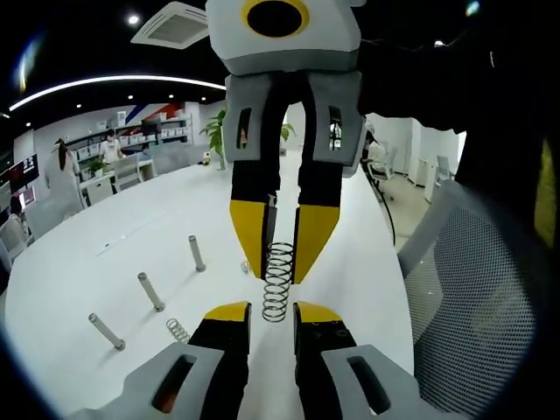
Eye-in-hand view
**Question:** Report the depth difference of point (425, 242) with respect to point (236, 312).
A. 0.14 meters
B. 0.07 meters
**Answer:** A

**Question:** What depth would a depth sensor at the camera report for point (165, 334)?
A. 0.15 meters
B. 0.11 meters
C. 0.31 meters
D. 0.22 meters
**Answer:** A

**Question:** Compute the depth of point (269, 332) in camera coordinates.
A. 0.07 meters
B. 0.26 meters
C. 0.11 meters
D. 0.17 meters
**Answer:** D

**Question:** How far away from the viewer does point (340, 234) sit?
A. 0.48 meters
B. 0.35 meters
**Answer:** B

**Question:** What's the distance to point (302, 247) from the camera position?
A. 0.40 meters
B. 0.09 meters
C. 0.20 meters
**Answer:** B

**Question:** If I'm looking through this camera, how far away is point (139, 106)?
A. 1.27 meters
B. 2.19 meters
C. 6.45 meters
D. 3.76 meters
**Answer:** D

